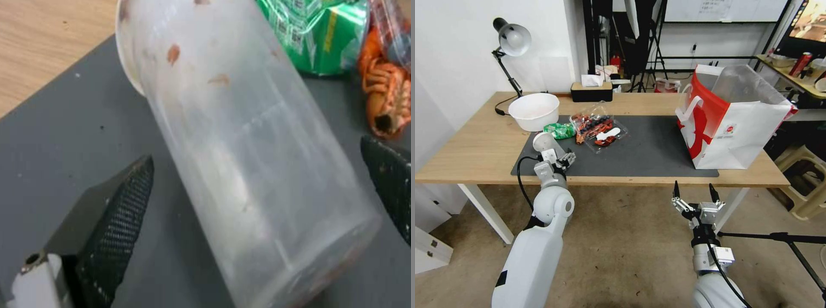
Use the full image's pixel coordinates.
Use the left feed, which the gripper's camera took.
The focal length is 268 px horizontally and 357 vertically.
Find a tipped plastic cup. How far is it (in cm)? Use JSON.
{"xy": [234, 141], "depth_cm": 9.4}
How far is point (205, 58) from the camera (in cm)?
10.9
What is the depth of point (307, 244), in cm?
7.8
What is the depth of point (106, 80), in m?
0.208
